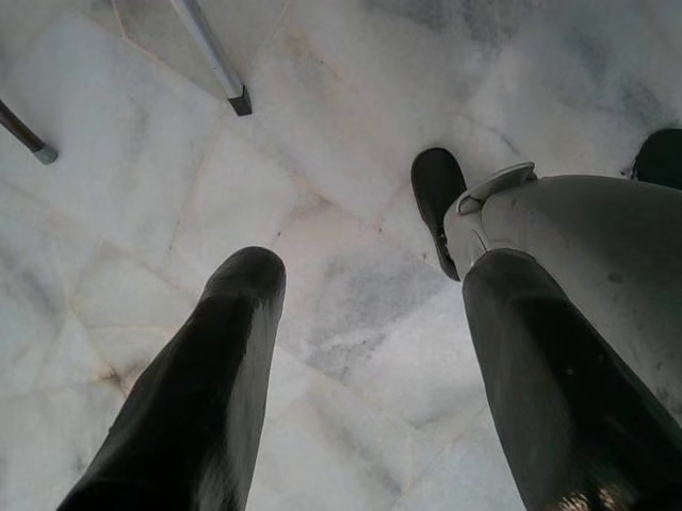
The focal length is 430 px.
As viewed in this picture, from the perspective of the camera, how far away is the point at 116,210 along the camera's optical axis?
2.119ft

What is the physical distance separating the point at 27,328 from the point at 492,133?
0.81m

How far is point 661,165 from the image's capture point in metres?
0.56

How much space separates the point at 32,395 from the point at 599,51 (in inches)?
41.07

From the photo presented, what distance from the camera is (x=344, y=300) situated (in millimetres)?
648

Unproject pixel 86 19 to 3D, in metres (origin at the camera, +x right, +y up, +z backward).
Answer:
(-0.350, 0.327, -0.579)

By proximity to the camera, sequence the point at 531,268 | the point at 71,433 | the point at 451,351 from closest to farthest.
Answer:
the point at 531,268, the point at 451,351, the point at 71,433

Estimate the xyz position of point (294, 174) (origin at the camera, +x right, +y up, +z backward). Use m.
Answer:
(-0.066, 0.119, -0.610)

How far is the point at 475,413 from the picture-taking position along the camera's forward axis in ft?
2.19

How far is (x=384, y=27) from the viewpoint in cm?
55.3

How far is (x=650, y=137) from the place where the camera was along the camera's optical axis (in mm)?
566

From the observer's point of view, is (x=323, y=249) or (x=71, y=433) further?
(x=71, y=433)

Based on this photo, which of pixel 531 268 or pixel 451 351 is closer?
pixel 531 268

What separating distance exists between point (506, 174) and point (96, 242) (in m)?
0.62

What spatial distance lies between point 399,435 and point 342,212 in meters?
0.38

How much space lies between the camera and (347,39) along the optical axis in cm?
56.0

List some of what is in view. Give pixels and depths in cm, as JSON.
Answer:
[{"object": "pale marble floor", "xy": [352, 128], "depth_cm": 58.8}]

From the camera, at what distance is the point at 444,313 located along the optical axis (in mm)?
639
